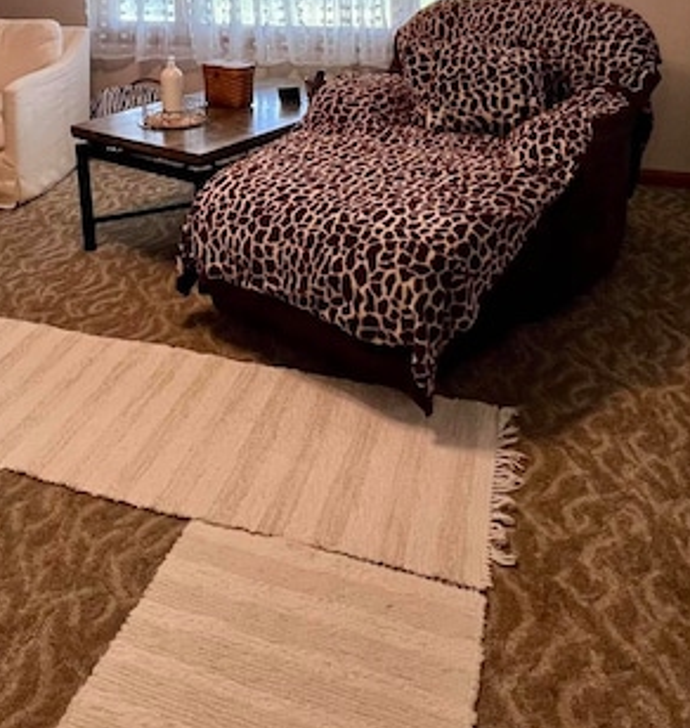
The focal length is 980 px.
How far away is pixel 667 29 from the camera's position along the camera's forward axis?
14.6 feet

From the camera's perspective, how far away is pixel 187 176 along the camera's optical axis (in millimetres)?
3294

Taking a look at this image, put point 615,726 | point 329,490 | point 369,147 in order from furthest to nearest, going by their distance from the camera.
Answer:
point 369,147, point 329,490, point 615,726

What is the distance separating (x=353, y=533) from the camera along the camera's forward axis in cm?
212

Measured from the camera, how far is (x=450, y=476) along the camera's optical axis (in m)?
2.33

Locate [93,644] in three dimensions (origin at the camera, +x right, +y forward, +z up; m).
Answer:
(-0.45, 1.79, -0.48)

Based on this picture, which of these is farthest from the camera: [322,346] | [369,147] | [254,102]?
[254,102]

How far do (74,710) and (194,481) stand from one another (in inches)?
27.4

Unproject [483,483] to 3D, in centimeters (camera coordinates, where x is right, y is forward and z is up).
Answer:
(30, 231, -25)

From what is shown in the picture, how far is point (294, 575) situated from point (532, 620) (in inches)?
17.3

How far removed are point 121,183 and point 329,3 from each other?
141 cm

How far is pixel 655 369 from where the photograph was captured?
2844 mm

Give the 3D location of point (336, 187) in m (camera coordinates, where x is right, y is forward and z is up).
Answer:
(-0.02, 2.74, 0.50)

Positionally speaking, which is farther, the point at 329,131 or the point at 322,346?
the point at 329,131

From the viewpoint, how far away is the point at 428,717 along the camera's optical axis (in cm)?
168

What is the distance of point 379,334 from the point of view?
2476 mm

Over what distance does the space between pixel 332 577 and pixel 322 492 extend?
0.29m

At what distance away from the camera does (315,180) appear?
9.21ft

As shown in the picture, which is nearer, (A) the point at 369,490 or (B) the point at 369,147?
(A) the point at 369,490

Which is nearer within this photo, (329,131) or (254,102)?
(329,131)

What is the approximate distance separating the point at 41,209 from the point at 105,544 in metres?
2.55

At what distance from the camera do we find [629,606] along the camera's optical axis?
6.38 feet

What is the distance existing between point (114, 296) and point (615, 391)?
1.62 metres
